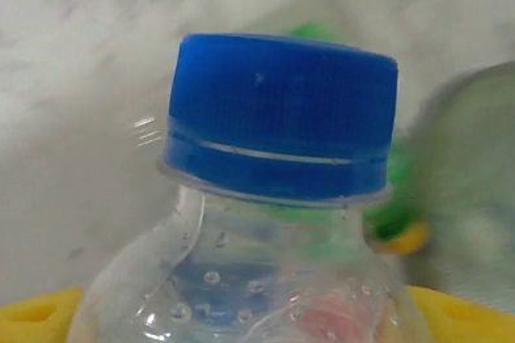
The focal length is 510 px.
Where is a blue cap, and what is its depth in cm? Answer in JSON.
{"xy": [285, 118], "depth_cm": 7.6}
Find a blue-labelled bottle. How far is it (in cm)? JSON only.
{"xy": [247, 339], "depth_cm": 7.9}
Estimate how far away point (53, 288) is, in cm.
27.1
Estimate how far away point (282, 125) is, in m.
0.076
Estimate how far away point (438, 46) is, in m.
0.387
